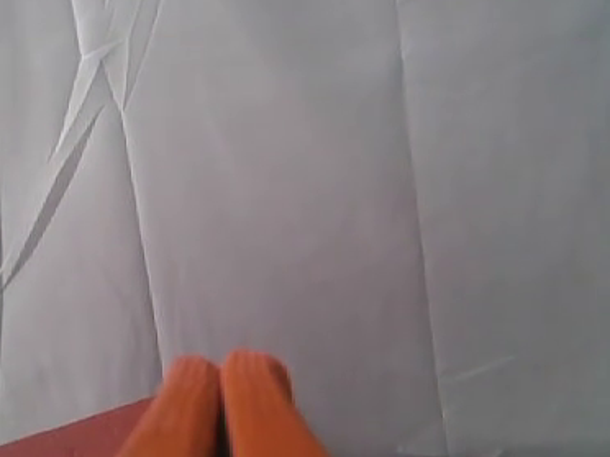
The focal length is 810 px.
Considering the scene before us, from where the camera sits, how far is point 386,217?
673mm

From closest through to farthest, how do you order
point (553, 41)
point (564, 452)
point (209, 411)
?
point (209, 411)
point (553, 41)
point (564, 452)

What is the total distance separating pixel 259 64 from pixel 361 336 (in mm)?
246

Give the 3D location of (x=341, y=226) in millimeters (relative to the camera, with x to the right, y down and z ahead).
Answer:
(30, -2, 679)

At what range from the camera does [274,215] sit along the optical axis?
68.1cm

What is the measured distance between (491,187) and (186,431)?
0.594 meters

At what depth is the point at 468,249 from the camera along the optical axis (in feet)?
2.214

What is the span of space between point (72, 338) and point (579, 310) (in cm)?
43.4

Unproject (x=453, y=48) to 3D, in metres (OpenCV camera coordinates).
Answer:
(0.114, -0.140, 0.635)

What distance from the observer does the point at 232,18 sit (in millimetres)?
644

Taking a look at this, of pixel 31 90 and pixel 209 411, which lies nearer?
pixel 209 411

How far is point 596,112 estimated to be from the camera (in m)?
0.639

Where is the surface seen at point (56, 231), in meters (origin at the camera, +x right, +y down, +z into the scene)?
(-0.221, 0.003, 0.703)

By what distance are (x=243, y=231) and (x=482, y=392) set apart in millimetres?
242

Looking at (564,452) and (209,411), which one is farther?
(564,452)

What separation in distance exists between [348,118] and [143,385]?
305 mm

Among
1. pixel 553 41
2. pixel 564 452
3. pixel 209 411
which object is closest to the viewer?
pixel 209 411

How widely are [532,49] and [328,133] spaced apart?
6.50 inches

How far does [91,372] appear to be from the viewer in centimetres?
73.5

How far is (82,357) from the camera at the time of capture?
73.2 cm

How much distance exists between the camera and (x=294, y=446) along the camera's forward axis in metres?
0.090

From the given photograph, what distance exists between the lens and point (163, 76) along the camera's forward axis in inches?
25.97

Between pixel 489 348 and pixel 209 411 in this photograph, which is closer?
pixel 209 411
